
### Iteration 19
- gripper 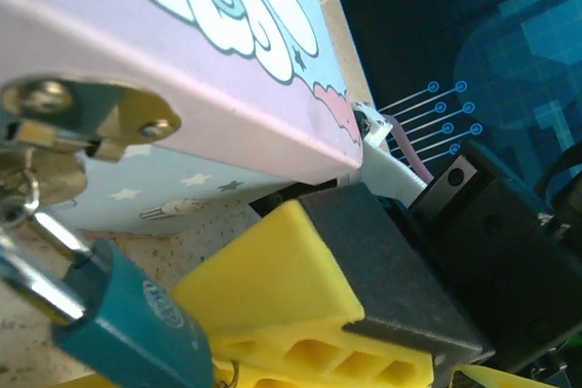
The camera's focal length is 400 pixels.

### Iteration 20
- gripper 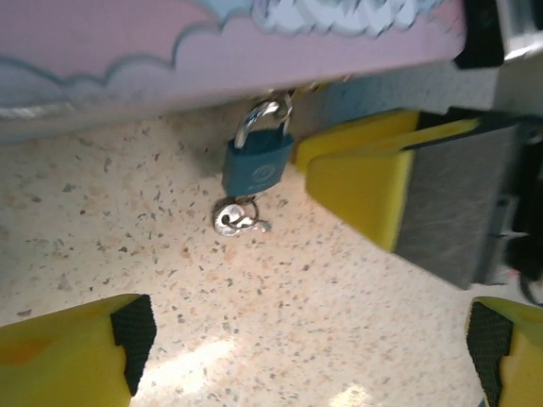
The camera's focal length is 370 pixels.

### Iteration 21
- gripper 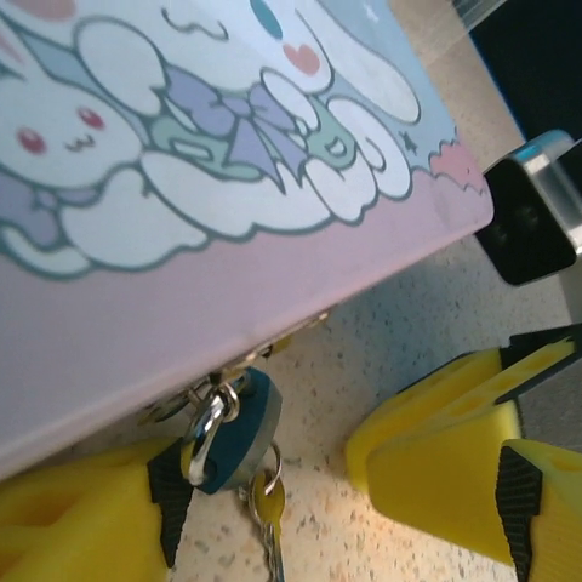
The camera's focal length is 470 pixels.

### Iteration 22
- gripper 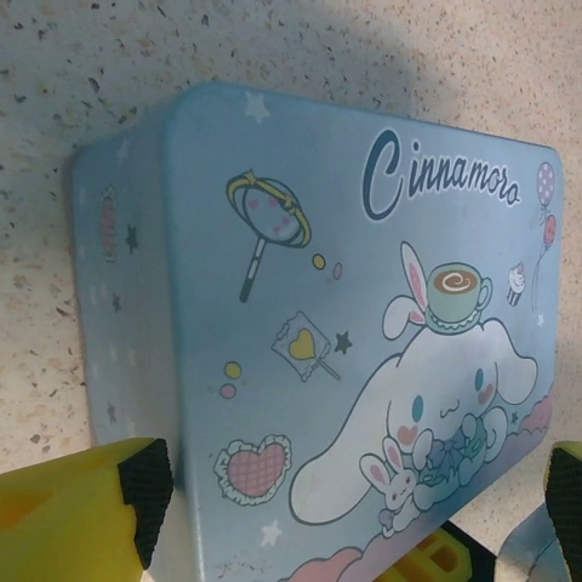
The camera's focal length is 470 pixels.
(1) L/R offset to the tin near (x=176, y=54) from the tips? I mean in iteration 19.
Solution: Left by 0.018 meters
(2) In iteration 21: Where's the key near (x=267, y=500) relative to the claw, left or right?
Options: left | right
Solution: left
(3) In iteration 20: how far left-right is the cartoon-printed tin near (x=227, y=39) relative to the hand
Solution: Left by 0.016 meters
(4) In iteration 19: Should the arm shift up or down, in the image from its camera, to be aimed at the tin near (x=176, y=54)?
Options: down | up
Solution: up
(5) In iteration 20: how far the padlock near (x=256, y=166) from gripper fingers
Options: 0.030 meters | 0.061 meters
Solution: 0.061 meters
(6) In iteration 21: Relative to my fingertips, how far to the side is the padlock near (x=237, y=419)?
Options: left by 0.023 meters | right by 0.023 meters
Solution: left by 0.023 meters
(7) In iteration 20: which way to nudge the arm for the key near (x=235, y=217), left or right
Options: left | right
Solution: left
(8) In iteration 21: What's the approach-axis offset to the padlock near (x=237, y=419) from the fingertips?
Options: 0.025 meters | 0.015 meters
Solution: 0.015 meters
